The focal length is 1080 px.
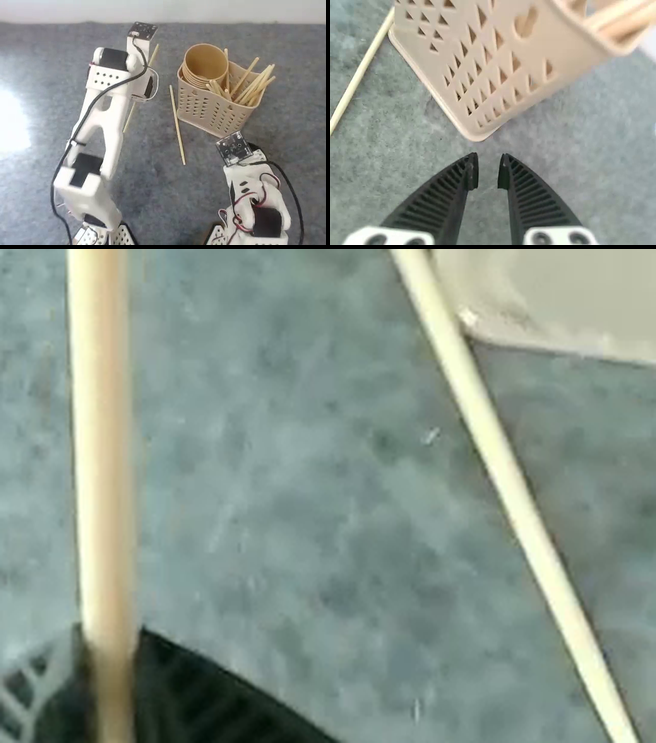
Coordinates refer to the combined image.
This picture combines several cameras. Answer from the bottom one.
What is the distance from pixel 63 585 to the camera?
0.747ft

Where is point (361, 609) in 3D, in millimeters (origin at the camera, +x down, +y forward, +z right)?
(25, 239, 7)

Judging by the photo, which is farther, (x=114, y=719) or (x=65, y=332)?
(x=65, y=332)

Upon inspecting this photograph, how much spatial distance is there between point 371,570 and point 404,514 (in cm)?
1.4

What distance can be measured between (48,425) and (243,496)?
0.143ft

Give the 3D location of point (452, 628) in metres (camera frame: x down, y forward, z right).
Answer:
(0.029, 0.243, 0.027)

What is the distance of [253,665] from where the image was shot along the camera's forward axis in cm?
23.8

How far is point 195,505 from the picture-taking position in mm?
229

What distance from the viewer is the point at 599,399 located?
23.7 cm

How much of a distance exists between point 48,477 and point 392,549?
0.075m

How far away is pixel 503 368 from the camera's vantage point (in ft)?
0.763

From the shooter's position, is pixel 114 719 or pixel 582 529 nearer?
pixel 114 719

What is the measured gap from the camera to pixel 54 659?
4.68 inches

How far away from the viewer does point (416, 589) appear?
0.787ft

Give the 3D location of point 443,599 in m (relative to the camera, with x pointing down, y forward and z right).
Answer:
(0.023, 0.241, 0.025)

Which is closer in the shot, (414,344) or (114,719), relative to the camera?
(114,719)

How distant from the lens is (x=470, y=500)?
238 millimetres

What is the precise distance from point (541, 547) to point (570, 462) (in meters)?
0.019

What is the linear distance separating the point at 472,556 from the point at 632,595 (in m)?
0.037

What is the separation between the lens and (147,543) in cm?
22.9

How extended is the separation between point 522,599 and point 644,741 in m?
0.045
